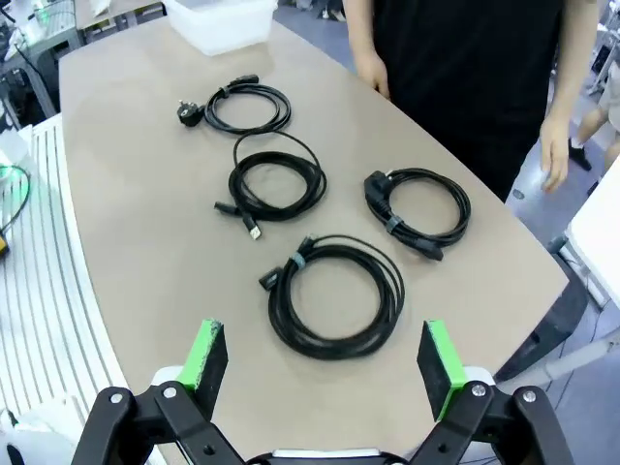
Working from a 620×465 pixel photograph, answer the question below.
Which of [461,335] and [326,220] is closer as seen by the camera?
[461,335]

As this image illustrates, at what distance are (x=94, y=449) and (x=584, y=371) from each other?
1.882 m

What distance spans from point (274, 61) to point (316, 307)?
56.5 cm

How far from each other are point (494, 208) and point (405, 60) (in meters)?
0.355

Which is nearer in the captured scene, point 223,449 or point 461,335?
point 223,449

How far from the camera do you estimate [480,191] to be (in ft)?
1.750

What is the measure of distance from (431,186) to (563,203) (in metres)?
1.953

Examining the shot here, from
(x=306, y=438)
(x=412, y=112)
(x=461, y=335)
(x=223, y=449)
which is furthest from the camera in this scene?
(x=412, y=112)

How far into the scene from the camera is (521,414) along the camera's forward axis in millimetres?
79

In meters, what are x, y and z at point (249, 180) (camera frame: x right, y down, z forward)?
(-0.092, -0.088, 0.505)

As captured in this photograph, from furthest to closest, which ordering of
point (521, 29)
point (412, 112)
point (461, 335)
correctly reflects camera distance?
point (412, 112) > point (521, 29) > point (461, 335)

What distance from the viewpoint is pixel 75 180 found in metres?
0.487

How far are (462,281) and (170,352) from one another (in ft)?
1.243

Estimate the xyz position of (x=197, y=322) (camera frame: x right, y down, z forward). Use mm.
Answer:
(-133, 95, 385)

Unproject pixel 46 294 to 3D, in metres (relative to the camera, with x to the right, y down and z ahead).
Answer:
(-0.501, 0.103, 0.521)

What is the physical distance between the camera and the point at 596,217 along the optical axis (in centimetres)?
54.0

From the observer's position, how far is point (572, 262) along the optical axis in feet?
4.958

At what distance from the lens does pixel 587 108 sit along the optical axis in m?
2.683

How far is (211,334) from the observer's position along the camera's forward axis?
0.403ft

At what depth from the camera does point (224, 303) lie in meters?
0.400

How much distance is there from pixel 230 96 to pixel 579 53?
2.214 ft

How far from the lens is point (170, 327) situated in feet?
1.237

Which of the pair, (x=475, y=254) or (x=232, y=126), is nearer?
(x=475, y=254)
